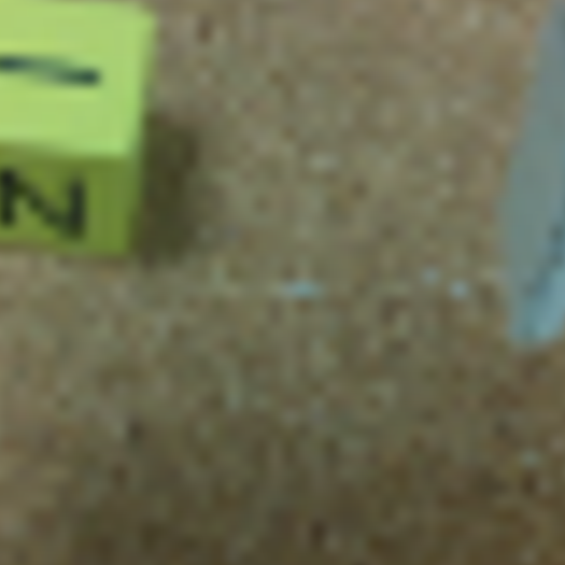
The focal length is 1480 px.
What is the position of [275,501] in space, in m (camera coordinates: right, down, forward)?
(-0.001, 0.039, 0.267)

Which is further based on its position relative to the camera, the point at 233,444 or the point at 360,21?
the point at 360,21

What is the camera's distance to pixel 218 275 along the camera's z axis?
28.7 cm

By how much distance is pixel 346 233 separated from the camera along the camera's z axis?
0.966ft

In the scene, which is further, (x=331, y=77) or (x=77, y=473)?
(x=331, y=77)

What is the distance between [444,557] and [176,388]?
57 millimetres

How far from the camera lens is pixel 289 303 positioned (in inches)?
11.24

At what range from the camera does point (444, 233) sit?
0.297 meters

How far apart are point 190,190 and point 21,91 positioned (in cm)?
5.0

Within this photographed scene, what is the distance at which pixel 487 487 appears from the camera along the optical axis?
0.273 m

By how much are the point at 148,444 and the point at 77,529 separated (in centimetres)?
2.0

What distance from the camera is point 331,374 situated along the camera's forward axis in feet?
0.918

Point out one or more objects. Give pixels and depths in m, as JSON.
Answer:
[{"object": "yellow block", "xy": [35, 134], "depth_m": 0.253}]

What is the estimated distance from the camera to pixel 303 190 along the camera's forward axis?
0.298 m

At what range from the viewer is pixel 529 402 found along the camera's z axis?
282 millimetres

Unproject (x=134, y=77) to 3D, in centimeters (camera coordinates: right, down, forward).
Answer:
(-2.6, -3.6, 26.0)

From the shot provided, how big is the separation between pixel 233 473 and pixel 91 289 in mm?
45
